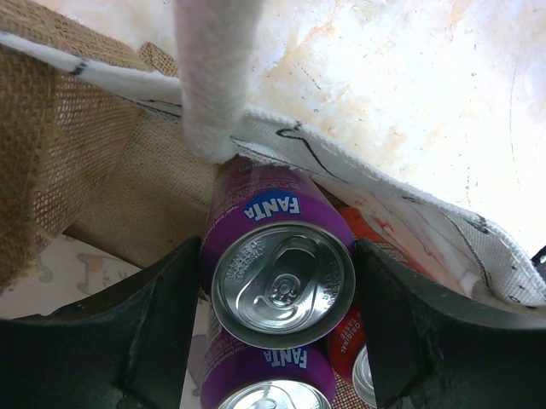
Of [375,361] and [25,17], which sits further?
[375,361]

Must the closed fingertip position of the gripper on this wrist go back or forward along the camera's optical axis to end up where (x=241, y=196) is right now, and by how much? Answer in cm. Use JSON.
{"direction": "back", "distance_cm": 1.8}

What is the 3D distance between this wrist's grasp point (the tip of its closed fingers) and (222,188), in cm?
4.0

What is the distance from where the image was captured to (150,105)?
8.0cm

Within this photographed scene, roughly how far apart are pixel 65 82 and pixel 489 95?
0.248 m

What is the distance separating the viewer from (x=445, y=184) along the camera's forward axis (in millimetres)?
244

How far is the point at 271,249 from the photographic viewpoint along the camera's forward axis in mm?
118

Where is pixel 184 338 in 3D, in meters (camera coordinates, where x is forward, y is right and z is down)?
(0.113, -0.032, 0.046)

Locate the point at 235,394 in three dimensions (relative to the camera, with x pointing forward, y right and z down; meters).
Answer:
(0.137, -0.018, 0.079)

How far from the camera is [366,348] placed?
0.401ft

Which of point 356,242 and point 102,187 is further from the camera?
point 102,187

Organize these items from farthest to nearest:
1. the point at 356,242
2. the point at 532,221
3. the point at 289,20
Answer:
1. the point at 532,221
2. the point at 289,20
3. the point at 356,242

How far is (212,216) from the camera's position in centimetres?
14.1

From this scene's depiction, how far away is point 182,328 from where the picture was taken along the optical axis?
11.2cm

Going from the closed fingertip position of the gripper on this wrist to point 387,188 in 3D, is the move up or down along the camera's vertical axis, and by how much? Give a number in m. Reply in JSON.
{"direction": "up", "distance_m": 0.023}

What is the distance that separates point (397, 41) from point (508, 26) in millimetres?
75

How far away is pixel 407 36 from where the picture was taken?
207 millimetres

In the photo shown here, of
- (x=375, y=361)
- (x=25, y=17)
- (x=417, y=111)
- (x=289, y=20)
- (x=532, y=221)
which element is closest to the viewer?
(x=25, y=17)

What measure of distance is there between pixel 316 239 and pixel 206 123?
0.069 meters

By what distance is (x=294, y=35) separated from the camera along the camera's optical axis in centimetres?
20.0

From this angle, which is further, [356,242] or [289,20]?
[289,20]

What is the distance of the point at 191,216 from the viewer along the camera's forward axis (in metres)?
0.227

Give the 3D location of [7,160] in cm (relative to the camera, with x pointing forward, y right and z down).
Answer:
(7.5, -6.1, -1.0)

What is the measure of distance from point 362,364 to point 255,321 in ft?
0.165

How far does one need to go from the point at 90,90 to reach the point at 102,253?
5.82 inches

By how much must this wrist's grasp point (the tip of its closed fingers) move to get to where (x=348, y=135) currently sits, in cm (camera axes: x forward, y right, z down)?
(7.4, 4.7, -6.6)

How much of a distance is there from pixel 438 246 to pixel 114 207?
192 millimetres
